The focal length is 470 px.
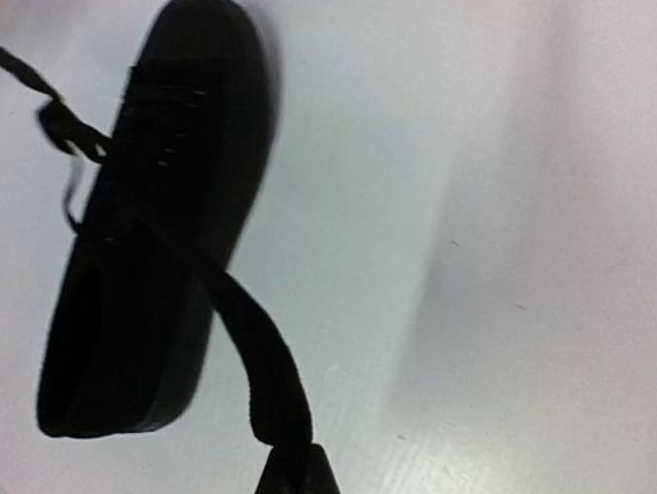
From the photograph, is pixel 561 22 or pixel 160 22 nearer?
pixel 561 22

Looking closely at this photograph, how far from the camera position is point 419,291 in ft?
0.673

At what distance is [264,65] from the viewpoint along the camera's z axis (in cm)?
23.3

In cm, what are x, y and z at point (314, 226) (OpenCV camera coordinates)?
(-0.7, -1.0, 22.7)

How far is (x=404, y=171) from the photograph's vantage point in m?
0.214

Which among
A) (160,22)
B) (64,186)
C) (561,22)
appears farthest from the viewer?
(64,186)

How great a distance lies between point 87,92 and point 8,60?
17.4cm

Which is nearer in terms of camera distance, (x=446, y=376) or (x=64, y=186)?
(x=446, y=376)

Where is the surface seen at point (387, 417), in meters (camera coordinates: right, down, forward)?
(0.027, 0.078, 0.202)

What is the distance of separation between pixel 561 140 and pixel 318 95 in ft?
0.408

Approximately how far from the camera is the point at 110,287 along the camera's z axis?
0.202 meters

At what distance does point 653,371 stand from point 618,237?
6.0 centimetres

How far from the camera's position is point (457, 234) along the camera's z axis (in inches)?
7.97

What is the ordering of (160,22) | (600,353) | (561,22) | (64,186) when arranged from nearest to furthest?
1. (600,353)
2. (561,22)
3. (160,22)
4. (64,186)

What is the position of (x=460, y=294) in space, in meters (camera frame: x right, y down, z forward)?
(0.058, 0.021, 0.199)

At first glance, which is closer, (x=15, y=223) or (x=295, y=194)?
(x=295, y=194)

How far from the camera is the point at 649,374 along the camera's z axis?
164 millimetres

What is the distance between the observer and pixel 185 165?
0.215 metres

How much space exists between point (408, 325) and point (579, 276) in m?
0.079

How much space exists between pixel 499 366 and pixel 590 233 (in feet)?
0.227

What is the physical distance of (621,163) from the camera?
0.179 metres

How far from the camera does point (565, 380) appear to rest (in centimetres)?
17.7

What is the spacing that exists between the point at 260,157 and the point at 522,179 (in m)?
0.129
